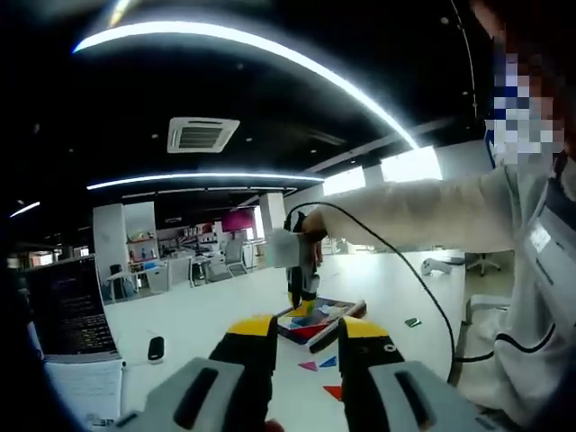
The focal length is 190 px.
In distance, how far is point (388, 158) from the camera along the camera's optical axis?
3.964 m

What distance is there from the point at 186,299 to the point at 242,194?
16.202ft

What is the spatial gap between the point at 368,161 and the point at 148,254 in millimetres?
5390

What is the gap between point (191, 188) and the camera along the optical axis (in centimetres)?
417.6

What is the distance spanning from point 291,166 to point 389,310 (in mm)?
4351

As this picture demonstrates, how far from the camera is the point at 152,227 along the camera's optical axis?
3.025 meters

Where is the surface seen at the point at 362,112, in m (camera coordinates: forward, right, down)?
(2.553, 0.990, -1.896)

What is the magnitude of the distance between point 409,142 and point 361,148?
107.9 cm

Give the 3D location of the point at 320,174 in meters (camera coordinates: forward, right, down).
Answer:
(4.956, 0.525, -1.464)

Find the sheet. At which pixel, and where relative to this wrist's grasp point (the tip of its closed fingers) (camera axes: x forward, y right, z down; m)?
(315, 319), offset (0.285, 0.036, 0.164)

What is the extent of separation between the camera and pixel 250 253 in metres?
5.098

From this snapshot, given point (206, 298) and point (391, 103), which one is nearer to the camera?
point (206, 298)

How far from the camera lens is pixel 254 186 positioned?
492.9cm

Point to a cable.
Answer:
(427, 288)

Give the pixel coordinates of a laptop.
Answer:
[67, 310]

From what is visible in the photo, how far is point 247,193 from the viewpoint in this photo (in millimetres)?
5301

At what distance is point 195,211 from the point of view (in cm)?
504.7

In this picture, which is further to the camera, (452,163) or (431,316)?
(452,163)

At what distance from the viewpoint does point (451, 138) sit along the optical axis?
111.00 inches

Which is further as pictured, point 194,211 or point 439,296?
point 194,211
